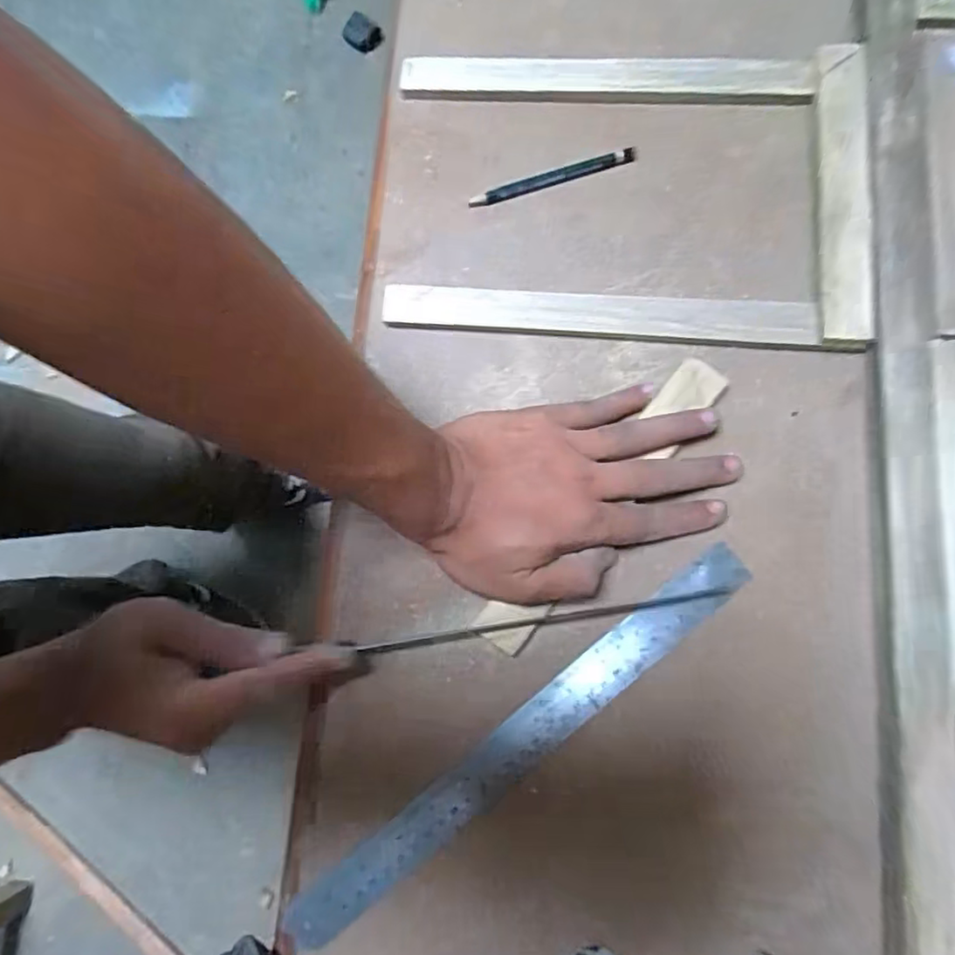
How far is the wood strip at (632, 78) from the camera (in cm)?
41.2
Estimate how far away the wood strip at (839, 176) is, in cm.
37.6
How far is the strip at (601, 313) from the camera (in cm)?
38.4
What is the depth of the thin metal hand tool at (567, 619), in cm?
35.9
